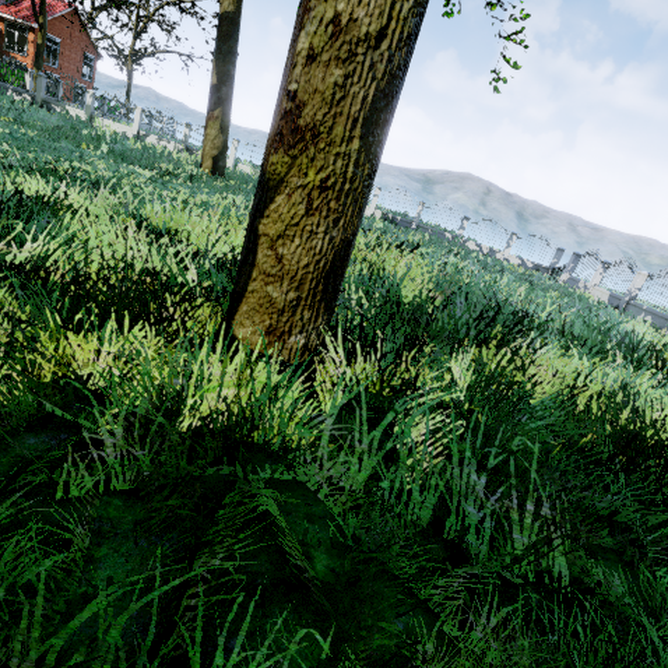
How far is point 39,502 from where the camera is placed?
81.8 inches

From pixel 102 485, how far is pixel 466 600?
1.99 metres

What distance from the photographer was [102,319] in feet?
11.5

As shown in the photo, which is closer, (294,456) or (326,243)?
(294,456)

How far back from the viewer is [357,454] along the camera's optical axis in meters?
2.95

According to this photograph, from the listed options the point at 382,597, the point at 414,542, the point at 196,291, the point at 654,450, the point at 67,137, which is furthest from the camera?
the point at 67,137

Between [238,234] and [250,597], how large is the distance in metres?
7.00

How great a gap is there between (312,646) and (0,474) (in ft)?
5.59

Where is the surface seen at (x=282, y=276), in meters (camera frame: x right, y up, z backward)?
(-0.42, 0.47, -3.59)

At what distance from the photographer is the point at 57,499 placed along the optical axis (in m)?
2.13

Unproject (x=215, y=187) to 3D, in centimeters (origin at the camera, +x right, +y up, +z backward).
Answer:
(-455, 558, -1696)

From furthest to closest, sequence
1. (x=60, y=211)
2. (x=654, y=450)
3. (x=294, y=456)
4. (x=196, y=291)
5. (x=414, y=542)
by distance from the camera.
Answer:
(x=60, y=211) → (x=654, y=450) → (x=196, y=291) → (x=294, y=456) → (x=414, y=542)

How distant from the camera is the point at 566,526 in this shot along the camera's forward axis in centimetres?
308

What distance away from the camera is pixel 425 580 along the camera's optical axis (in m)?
2.44

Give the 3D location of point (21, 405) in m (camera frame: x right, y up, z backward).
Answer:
(-1.80, -0.41, -2.50)

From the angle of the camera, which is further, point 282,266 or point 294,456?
point 282,266

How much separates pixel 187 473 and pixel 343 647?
122 centimetres

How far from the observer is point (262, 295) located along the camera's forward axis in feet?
12.1

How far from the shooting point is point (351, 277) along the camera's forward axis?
663cm

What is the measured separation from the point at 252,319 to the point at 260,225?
79cm

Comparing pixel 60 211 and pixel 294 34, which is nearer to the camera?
pixel 294 34

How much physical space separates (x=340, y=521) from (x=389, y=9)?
10.4 ft

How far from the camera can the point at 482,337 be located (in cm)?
777
